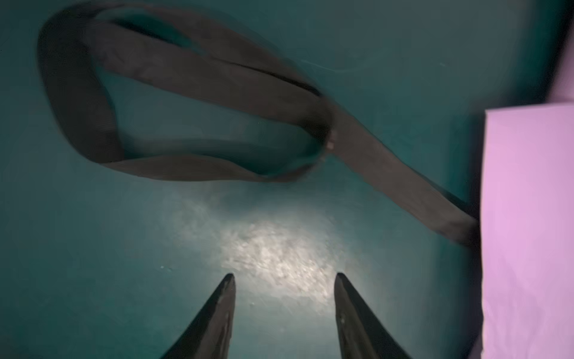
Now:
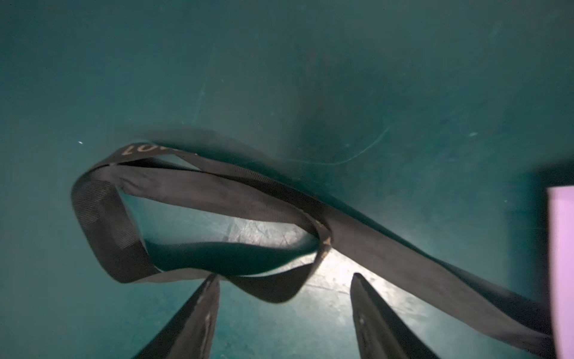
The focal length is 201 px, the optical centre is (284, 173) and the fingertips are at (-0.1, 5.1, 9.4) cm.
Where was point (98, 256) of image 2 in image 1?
[62, 126]
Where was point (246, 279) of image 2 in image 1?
[255, 173]
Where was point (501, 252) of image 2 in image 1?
[446, 161]
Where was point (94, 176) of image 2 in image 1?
[65, 26]
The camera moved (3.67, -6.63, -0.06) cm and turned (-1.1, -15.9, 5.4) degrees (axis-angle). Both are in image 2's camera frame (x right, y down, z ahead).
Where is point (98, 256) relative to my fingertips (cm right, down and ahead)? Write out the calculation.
In image 1: (62, 126)
Lens distortion: small
Without the rotation = (62, 126) rotated by (1.1, 15.9, -5.4) degrees = (156, 147)
Shift in y = 147 − 256 = -109 px
Pixels from centre = 147 − 173 = -26 px
Depth = (focal length × move down − pixels from centre × move ahead) ÷ shift = (201 × (-6.63) − (-26) × (-0.06)) ÷ (-109) = (-1332.63 − 1.56) ÷ (-109) = -1334.19 ÷ (-109) = 12.2 cm
Right of the camera ≈ -11.3 cm
Down from the camera ≈ 4.7 cm
Offset = (right, down, depth) − fingertips = (-11.3, 4.7, 12.2) − (-0.1, 5.1, 9.4) = (-11.2, -0.4, 2.8) cm
Is that point where the fingertips would close? no
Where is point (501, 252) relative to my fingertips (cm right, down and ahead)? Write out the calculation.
In image 1: (446, 161)
Lens distortion: small
Without the rotation = (446, 161) rotated by (1.1, 15.9, -5.4) degrees = (566, 128)
Shift in y = 128 − 252 = -124 px
Pixels from centre = 128 − 173 = -45 px
Depth = (focal length × move down − pixels from centre × move ahead) ÷ shift = (201 × (-6.63) − (-45) × (-0.06)) ÷ (-124) = (-1332.63 − 2.7) ÷ (-124) = -1335.33 ÷ (-124) = 10.8 cm
Right of the camera ≈ 11.7 cm
Down from the camera ≈ 3.9 cm
Offset = (right, down, depth) − fingertips = (11.7, 3.9, 10.8) − (-0.1, 5.1, 9.4) = (11.8, -1.2, 1.4) cm
Is that point where the fingertips would close? no
